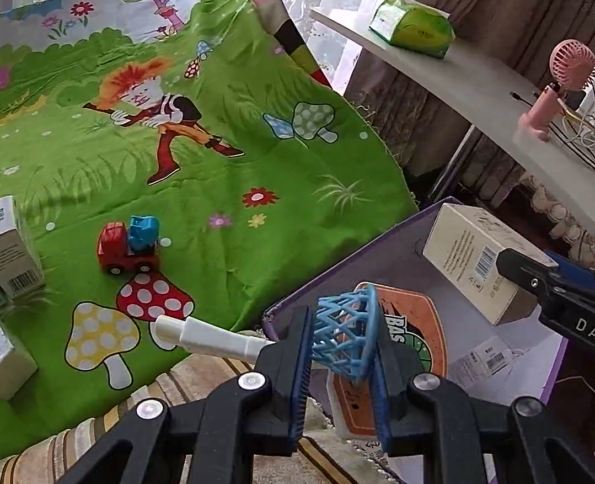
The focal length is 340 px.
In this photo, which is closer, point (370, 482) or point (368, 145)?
point (370, 482)

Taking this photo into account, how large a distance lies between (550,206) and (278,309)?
1.632 metres

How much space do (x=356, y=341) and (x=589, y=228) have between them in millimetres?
436

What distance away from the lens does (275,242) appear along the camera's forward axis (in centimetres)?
29.9

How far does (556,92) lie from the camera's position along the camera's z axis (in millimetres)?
395

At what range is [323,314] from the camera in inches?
4.39

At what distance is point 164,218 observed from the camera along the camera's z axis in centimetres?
30.1

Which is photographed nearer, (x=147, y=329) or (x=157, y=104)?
(x=147, y=329)

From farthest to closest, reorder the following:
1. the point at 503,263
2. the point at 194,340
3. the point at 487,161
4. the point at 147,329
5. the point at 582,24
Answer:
the point at 487,161 → the point at 582,24 → the point at 147,329 → the point at 503,263 → the point at 194,340

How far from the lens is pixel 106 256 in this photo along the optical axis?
243 mm

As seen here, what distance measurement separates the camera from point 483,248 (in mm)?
209

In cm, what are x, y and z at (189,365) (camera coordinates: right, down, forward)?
(-6.7, 7.5, 19.3)

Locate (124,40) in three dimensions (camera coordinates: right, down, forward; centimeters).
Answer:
(-29.7, -32.3, 43.8)

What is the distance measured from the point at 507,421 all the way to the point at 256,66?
462mm

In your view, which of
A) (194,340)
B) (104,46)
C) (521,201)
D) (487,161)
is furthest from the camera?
(521,201)

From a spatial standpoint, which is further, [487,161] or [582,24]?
[487,161]

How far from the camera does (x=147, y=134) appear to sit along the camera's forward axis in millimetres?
370

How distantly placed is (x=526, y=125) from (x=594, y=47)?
0.877 metres

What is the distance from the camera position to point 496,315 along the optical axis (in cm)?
19.6

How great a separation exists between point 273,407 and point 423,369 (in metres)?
0.041

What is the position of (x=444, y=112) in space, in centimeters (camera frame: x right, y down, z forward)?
(54.5, -48.7, 112.5)

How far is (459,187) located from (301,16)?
1339 millimetres

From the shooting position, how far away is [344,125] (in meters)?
0.404
